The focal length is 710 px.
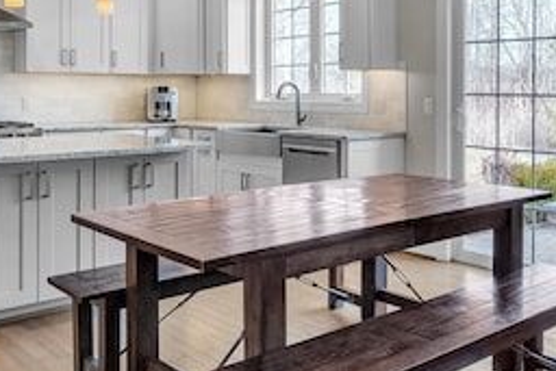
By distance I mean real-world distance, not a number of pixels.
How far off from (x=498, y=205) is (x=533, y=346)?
2.16 ft

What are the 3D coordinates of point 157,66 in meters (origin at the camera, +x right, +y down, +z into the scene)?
(-1.14, -1.15, 6.71)

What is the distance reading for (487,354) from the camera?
2296 mm

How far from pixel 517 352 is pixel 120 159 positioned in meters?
2.30

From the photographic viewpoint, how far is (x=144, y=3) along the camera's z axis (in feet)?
21.6

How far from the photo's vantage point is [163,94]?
687cm

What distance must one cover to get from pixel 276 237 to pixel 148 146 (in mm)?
1922

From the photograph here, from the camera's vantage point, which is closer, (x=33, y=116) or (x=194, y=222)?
(x=194, y=222)

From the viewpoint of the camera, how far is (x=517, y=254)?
3.08 m

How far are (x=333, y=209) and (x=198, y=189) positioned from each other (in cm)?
350

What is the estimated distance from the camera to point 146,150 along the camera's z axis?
3941 millimetres

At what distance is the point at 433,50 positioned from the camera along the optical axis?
4.89m

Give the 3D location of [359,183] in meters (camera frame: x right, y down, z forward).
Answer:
(0.40, -0.02, 3.48)

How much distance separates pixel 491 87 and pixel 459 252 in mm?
1164

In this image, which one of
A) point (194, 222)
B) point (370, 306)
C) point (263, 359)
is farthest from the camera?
point (370, 306)

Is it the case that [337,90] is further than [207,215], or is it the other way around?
[337,90]

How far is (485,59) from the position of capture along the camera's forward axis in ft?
15.1

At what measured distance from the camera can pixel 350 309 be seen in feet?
13.0

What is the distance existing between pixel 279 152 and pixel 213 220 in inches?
110

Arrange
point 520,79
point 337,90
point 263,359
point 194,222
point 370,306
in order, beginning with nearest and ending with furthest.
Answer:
point 263,359 < point 194,222 < point 370,306 < point 520,79 < point 337,90

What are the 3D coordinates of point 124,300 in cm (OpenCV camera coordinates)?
(-60, 44, 294)

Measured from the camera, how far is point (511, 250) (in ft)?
10.1

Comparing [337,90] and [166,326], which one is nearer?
[166,326]
